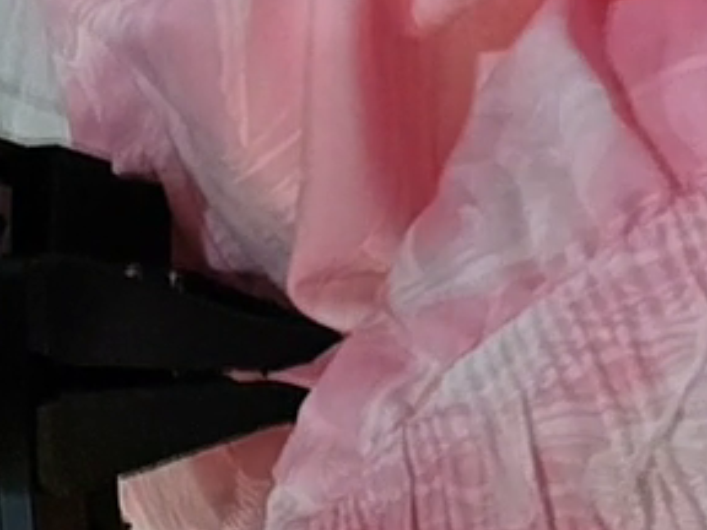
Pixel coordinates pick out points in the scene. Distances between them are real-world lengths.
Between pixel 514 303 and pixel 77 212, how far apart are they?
121 mm

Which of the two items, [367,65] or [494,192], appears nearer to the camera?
[494,192]

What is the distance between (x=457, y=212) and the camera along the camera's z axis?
110mm

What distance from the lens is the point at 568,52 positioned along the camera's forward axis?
9.9cm

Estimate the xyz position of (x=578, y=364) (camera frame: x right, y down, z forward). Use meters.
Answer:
(0.023, 0.011, 0.085)

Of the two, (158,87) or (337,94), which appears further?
(158,87)

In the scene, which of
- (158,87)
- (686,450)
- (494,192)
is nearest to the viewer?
(686,450)

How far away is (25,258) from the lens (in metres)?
0.160

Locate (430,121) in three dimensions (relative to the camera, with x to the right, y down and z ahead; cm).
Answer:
(1.3, -2.3, 13.5)

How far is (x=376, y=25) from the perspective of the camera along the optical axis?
0.130 m

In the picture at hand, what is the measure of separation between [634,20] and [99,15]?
0.442 feet

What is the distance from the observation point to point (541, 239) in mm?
98

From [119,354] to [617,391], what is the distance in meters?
0.108

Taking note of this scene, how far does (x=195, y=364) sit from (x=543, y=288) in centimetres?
8.9

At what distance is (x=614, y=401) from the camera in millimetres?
81

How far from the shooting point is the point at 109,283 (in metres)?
0.160

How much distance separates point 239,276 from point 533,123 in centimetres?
10.4

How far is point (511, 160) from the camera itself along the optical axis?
10.3 centimetres

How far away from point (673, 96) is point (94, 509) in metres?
0.148

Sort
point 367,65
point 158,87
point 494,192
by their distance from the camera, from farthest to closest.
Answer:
point 158,87, point 367,65, point 494,192

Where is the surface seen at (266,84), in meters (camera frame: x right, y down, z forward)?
(-0.017, -0.034, 0.156)

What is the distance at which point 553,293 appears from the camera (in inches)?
3.59
